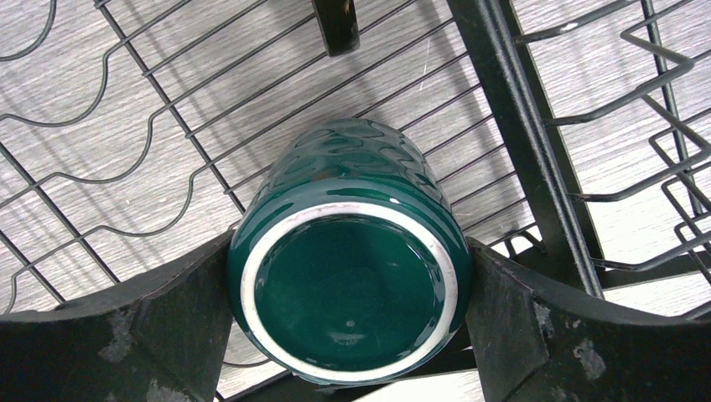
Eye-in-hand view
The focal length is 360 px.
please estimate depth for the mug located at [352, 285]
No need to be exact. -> 11 cm.
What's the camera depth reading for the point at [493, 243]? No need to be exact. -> 24 cm.
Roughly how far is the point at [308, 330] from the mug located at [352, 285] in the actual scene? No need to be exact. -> 2 cm.
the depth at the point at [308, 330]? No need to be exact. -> 12 cm.
